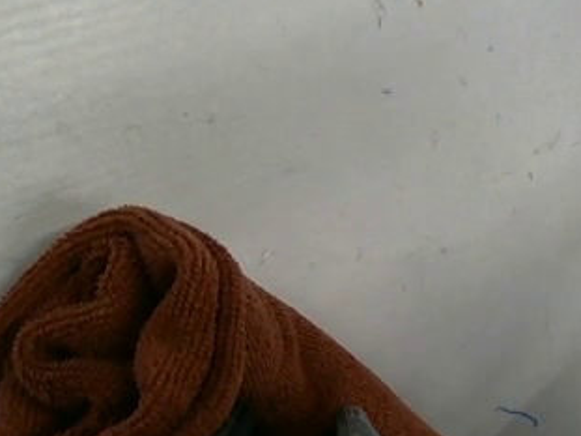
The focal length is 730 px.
[request] What's the difference between how far the spot at (494,412) is and how far the spot at (208,53) is from the camera in inches?
[reply] 2.3 in.
[request] Give me the depth of the spot at (251,371). [inches]
[reply] 5.2 in.
[request] How far away does the spot at (195,174) sit from the point where this was shot in inches?
[reply] 6.5 in.
[request] With the spot at (105,36) as zero, what's the depth of the spot at (529,236) in inches?
[reply] 3.2 in.
[request] what depth is the spot at (535,171) at
[inches]
[reply] 9.3 in.
[request] Please determine how far apart the spot at (208,53) and the spot at (535,171) are. [inches]
[reply] 4.8 in.
[request] Give the 3D distance separating the spot at (105,36) and the spot at (529,236). [inches]
[reply] 5.8 in.
